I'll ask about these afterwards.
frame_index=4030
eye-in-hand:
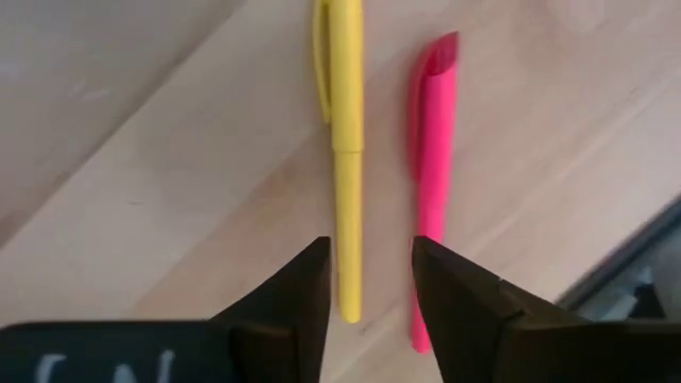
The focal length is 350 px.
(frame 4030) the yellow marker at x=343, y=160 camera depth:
12.3 centimetres
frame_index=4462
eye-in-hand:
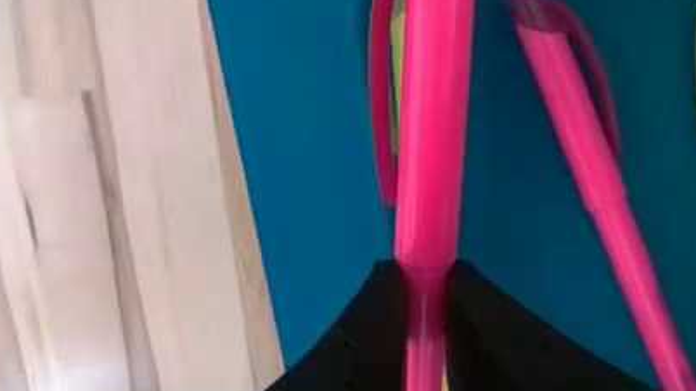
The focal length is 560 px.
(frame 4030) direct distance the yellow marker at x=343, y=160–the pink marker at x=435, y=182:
3.7 centimetres
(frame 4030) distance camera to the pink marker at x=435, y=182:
13.2 centimetres
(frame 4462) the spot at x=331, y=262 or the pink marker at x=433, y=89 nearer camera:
the pink marker at x=433, y=89
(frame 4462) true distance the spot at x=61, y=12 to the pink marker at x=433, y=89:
16.7 centimetres
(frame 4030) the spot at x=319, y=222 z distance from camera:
13.7 centimetres
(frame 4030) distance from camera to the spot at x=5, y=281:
12.0 centimetres
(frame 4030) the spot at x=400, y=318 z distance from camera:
16.1 centimetres
